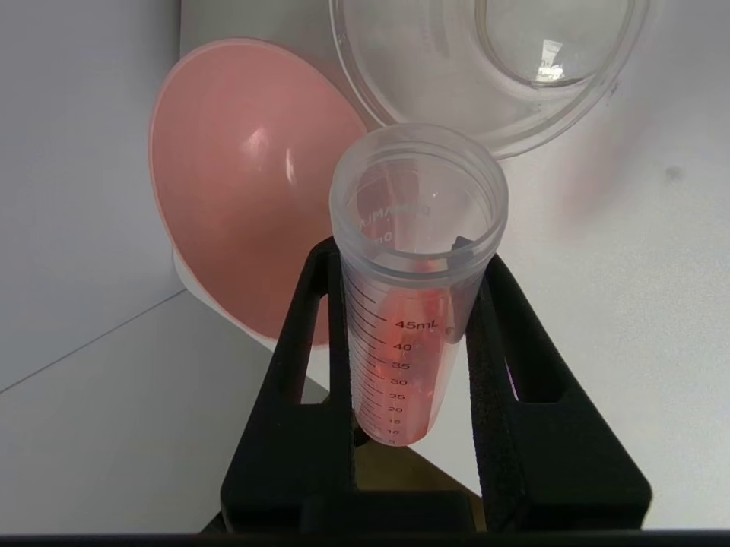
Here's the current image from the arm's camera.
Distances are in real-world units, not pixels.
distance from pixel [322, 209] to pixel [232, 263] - 2.4 inches
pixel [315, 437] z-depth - 2.9 inches
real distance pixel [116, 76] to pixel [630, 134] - 10.9 inches
